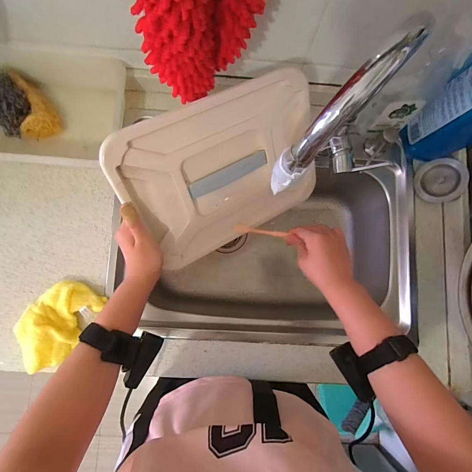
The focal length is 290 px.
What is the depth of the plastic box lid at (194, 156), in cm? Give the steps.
Opposite edges: (110, 185), (308, 86)
True size ≈ 32.2 cm
Size in the image = √((308 - 110)² + (185 - 86)²) = 221 px
Distance from the camera = focal length · true size / size in the image = 290 · 32.2 / 221 = 42.3 cm
